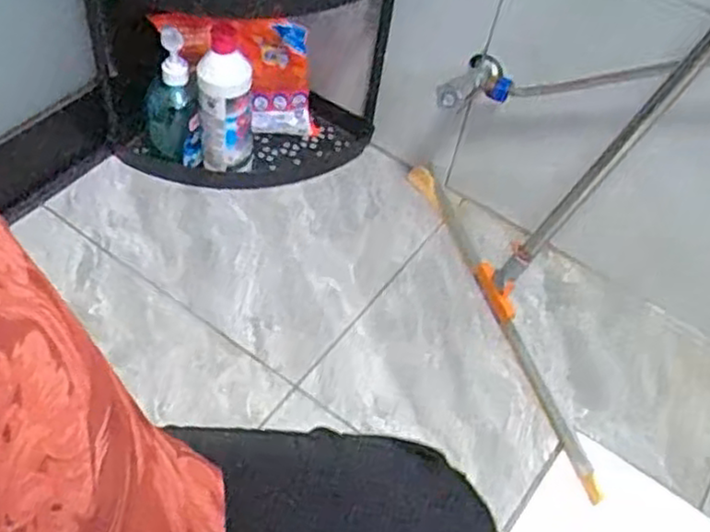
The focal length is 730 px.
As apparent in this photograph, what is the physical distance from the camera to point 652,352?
0.882m

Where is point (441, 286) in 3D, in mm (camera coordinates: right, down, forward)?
(102, 24, 873)

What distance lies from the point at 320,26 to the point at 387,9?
9.4cm

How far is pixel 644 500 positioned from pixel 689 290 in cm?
25.0

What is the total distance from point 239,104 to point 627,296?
0.514 meters

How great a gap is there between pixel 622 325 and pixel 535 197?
0.187 meters

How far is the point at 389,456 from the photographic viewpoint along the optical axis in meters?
0.303

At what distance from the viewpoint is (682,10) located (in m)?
0.779

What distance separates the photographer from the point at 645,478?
2.512 feet

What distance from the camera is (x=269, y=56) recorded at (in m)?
0.905

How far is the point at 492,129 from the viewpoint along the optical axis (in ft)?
2.912

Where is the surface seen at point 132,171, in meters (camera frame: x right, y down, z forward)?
(-0.291, -0.123, 0.947)

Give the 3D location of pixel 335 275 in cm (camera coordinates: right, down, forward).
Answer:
(-2.3, 1.1, 87.3)

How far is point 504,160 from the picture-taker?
35.99 inches

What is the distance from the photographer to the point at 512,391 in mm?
797

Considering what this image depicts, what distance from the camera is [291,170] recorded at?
3.205 feet

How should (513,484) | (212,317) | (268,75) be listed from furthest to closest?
1. (268,75)
2. (212,317)
3. (513,484)

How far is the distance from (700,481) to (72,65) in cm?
82.9

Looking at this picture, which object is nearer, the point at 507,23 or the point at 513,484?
the point at 513,484

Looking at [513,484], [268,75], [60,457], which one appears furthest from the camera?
[268,75]

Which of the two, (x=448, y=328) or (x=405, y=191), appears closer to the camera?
(x=448, y=328)

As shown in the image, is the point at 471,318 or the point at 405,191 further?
the point at 405,191

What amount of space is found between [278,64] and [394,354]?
0.393m
